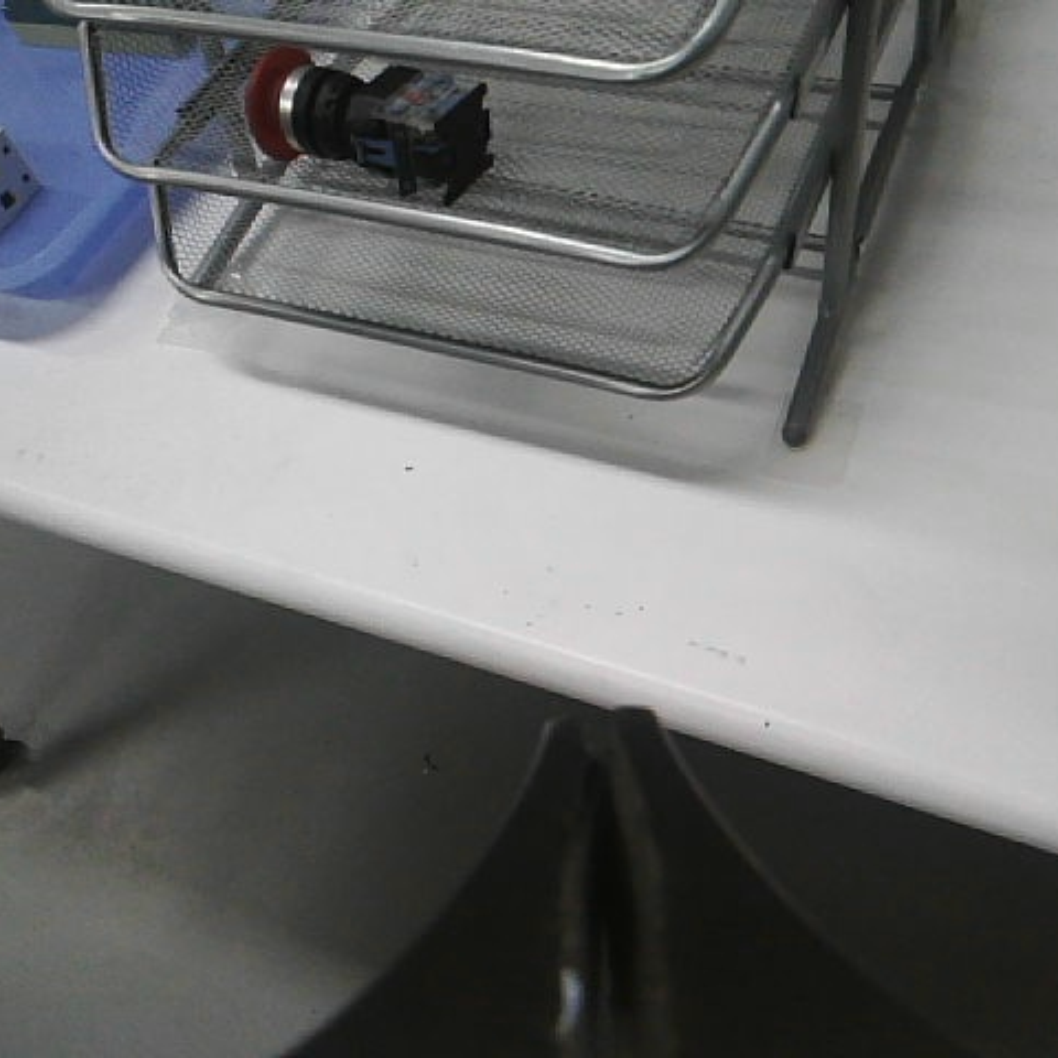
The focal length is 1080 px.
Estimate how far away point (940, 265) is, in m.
0.45
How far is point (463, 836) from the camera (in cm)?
113.6
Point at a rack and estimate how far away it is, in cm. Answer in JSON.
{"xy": [589, 247], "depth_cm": 33.6}
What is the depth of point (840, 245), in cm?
40.5
